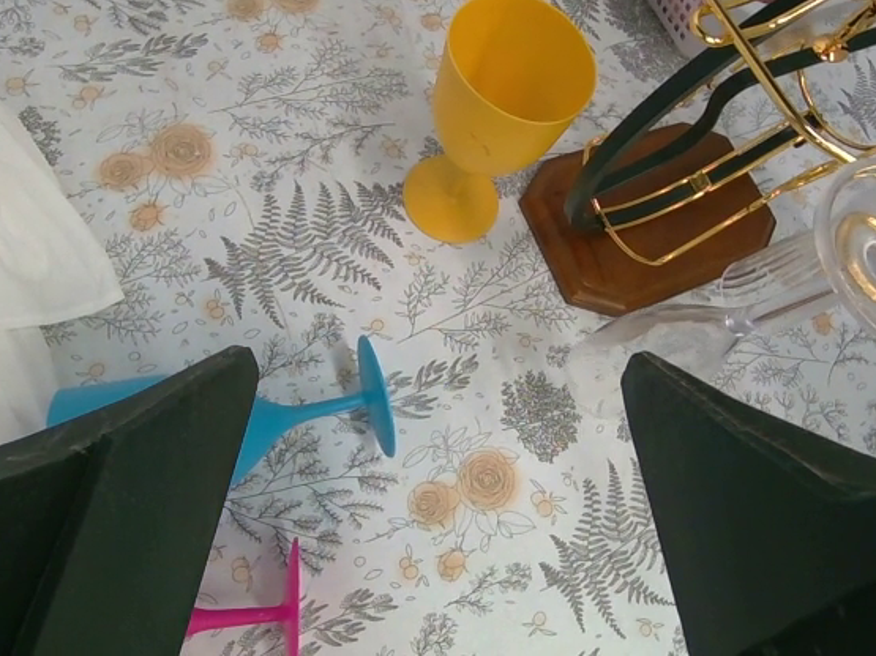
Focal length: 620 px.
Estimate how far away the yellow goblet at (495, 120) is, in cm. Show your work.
Physical size ≈ 7.2 cm
Edges: (433, 103), (555, 138)
Size in the image = √((555 − 433)² + (138 − 103)²) = 127 px
Distance from the camera = focal length × physical size ÷ size in the image = 620 × 7.2 ÷ 127 = 35.1 cm
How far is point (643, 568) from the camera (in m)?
0.408
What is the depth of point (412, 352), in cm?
42.3
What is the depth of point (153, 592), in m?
0.100
